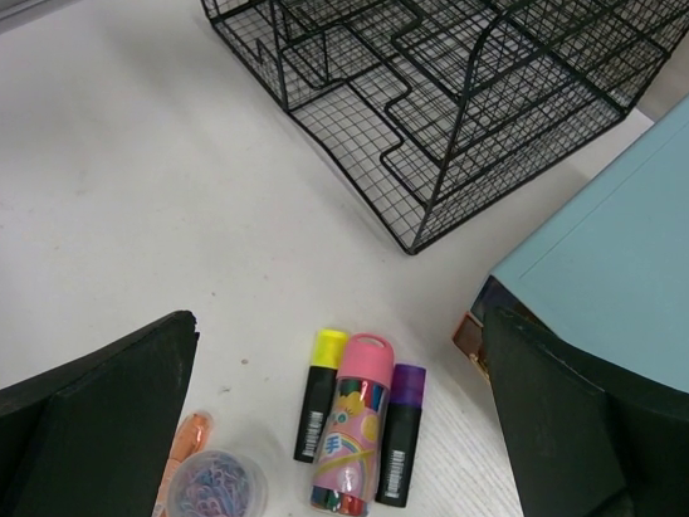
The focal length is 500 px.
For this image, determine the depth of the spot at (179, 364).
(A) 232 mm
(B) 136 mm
(B) 136 mm
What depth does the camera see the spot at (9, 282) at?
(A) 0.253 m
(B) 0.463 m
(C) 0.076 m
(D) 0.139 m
(B) 0.463 m
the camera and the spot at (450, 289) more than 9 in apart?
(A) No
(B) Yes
(B) Yes
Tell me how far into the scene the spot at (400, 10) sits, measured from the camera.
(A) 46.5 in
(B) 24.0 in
(B) 24.0 in
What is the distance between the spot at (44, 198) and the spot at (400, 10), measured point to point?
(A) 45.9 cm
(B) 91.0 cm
(A) 45.9 cm
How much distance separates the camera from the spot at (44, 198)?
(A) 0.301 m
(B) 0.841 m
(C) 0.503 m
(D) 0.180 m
(C) 0.503 m
